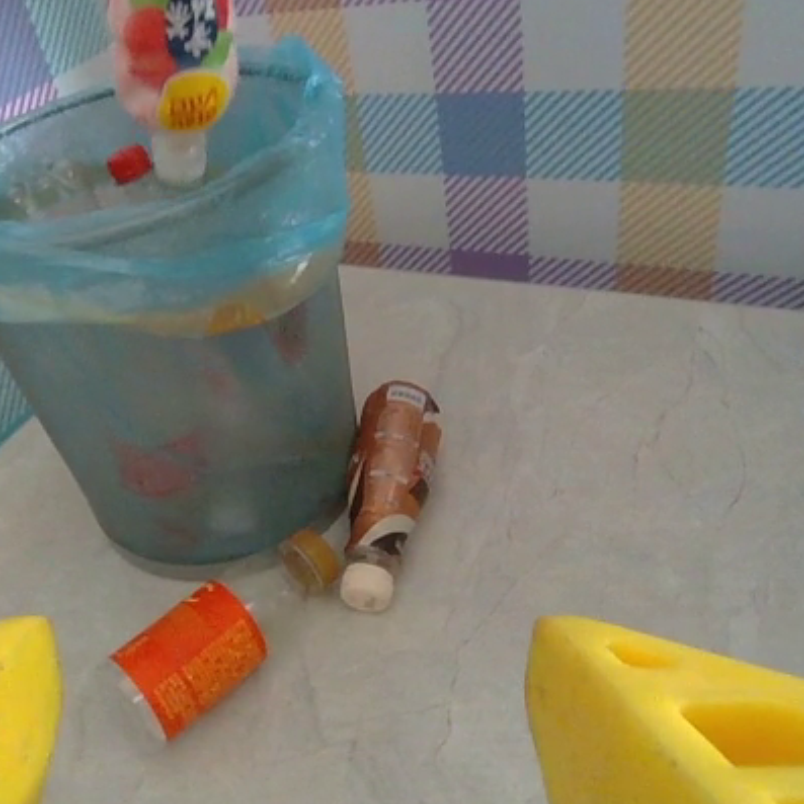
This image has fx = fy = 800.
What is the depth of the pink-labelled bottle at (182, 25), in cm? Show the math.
True span ≈ 5.7 cm
Endpoints: (114, 30), (231, 22)
Span in the image = √((231 - 114)² + (30 - 22)²) = 117 px
Distance = focal length · true span / span in the image = 800 · 5.7 / 117 = 39.0 cm
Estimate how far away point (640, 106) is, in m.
0.697
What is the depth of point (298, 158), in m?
0.407
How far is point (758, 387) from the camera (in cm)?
59.7
